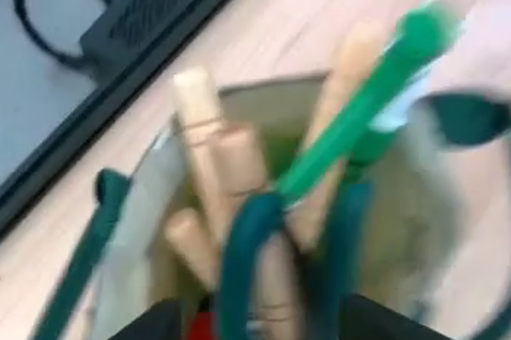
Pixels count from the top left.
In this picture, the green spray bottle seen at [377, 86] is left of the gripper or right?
right
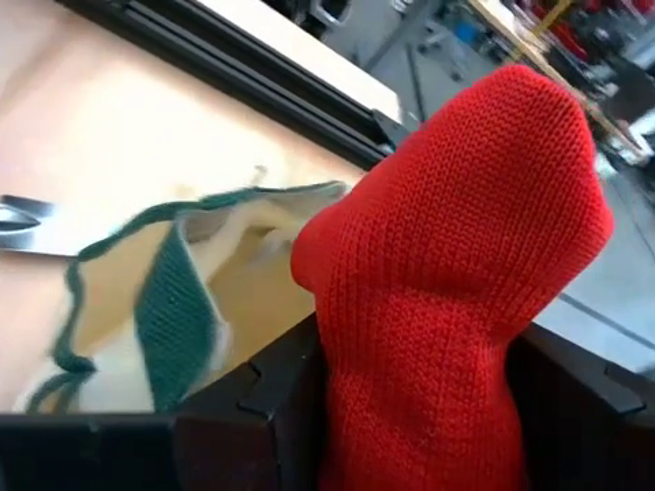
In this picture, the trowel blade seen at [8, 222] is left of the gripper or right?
left
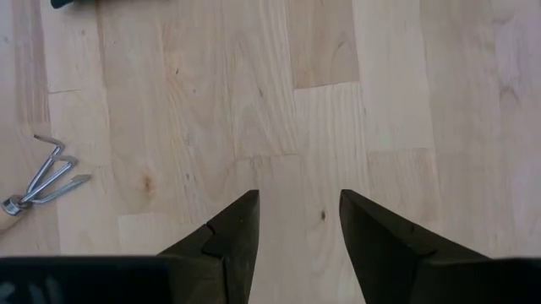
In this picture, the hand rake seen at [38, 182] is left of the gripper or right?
left
